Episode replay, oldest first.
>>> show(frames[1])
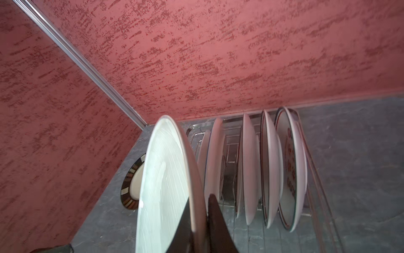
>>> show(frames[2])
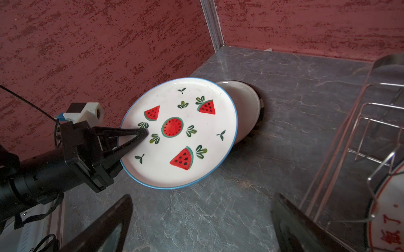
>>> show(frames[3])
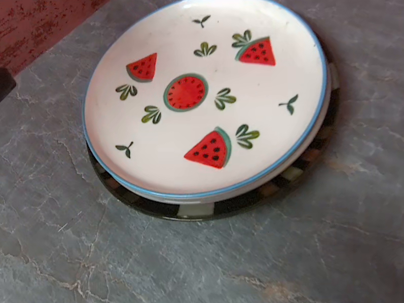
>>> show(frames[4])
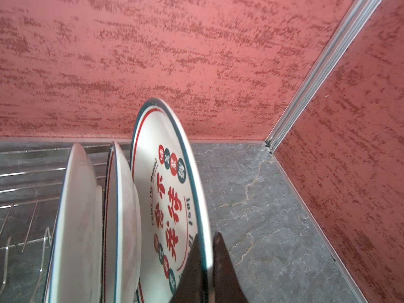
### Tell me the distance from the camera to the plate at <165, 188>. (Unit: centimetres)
15.5

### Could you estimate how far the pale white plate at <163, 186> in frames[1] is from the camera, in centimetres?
18.0

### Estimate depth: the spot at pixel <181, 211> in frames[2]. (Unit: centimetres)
25.9

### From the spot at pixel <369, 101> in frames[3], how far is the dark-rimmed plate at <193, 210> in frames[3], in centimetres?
17.0

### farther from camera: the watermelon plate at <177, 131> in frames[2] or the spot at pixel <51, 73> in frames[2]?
spot at pixel <51, 73> in frames[2]

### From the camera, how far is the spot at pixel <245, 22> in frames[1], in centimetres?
35.9

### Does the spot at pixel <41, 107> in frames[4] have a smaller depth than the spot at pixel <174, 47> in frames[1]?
yes

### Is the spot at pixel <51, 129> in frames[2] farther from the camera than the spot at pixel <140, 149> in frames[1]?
no

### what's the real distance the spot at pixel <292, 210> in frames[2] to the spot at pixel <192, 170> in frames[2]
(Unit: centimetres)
14.4

